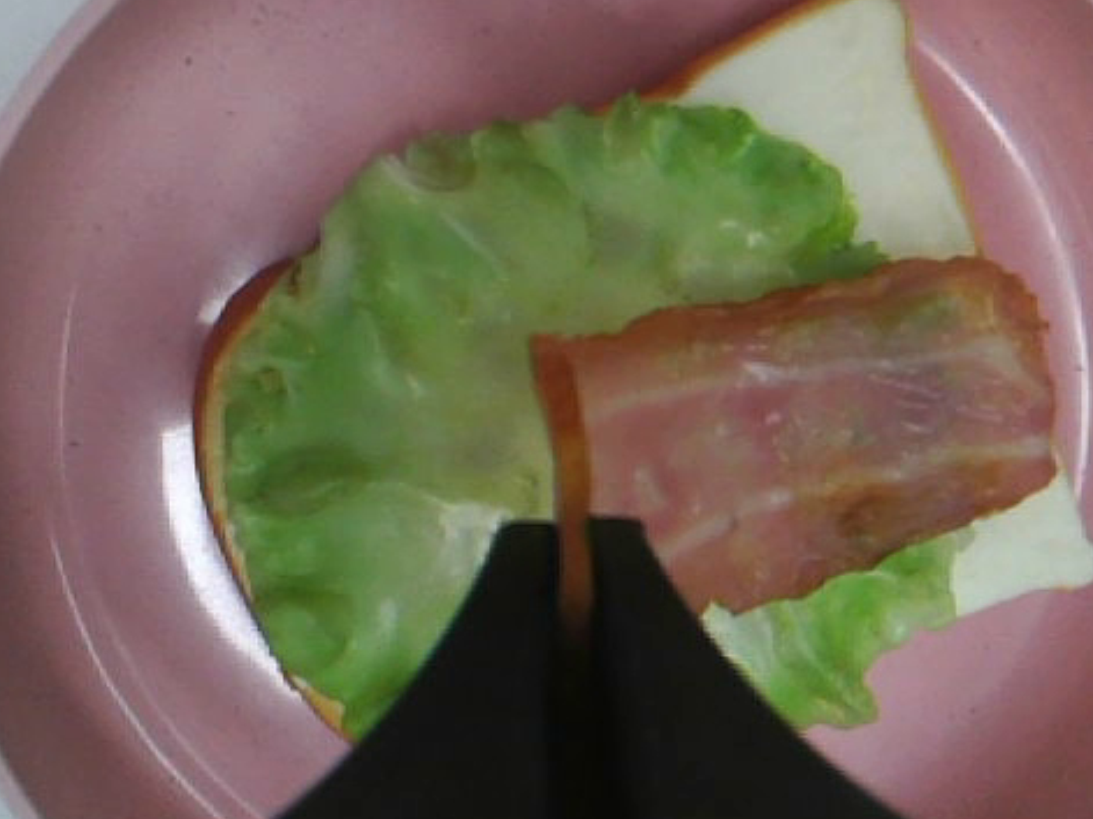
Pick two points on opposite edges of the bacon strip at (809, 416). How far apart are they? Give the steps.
True size ≈ 4.1 cm
Edge pixels: (779, 293), (848, 570)
Size in pixels = √((848 - 779)² + (570 - 293)²) = 285 px
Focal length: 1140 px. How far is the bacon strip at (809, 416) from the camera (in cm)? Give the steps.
Distance = focal length · true size / size in pixels = 1140 · 4.1 / 285 = 16.4 cm
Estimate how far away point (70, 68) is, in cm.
16.3
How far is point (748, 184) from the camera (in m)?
0.177
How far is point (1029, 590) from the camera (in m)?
0.193
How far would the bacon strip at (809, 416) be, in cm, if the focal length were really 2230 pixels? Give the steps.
Distance = focal length · true size / size in pixels = 2230 · 4.1 / 285 = 32.1 cm
